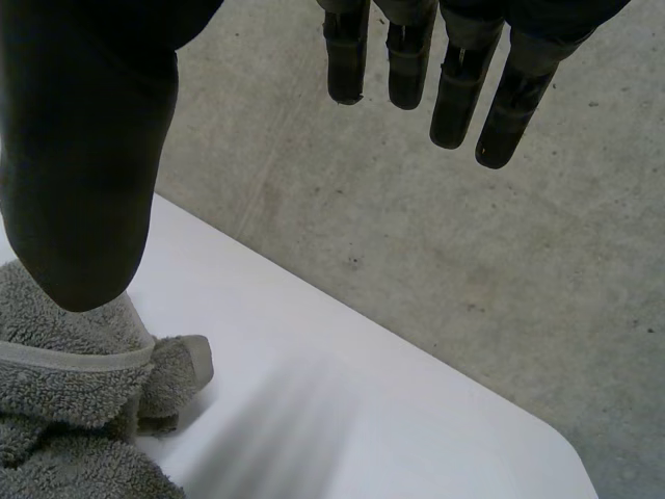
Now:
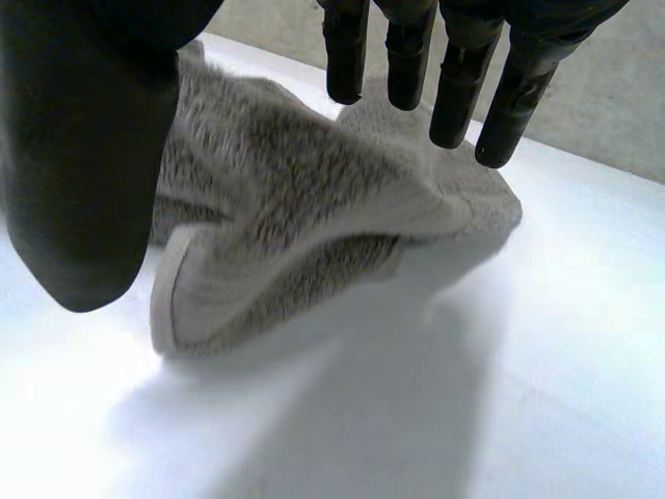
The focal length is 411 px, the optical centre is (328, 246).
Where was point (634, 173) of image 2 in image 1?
[414, 342]
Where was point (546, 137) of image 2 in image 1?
[351, 301]
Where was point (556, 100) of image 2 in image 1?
[360, 273]
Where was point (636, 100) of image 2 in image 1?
[416, 287]
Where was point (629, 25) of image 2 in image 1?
[412, 231]
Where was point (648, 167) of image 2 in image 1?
[424, 340]
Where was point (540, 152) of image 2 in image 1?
[343, 319]
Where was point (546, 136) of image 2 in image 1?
[351, 301]
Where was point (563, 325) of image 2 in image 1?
out of view
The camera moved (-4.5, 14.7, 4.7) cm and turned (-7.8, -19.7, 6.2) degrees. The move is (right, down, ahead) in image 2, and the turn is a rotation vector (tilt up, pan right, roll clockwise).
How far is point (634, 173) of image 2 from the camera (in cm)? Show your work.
In image 1: (414, 342)
Lens distortion: small
With the camera's turn undone = (414, 342) rotated by (7.8, 19.7, -6.2) degrees = (585, 275)
Shift in y = 275 - 173 = 102 px
Pixels from centre = 275 - 246 = 29 px
Depth = (focal length * move down - pixels from centre * move ahead) / shift = (411 * 14.7 - 29 * 4.7) / 102 = (6041.7 - 136.3) / 102 = 5905.4 / 102 = 57.9 cm
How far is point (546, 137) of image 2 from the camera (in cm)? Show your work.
In image 1: (351, 301)
Lens distortion: small
With the camera's turn undone = (351, 301) rotated by (7.8, 19.7, -6.2) degrees = (504, 235)
Shift in y = 235 - 137 = 98 px
Pixels from centre = 235 - 246 = -11 px
Depth = (focal length * move down - pixels from centre * move ahead) / shift = (411 * 14.7 - (-11) * 4.7) / 98 = (6041.7 - (-51.7)) / 98 = 6093.4 / 98 = 62.2 cm
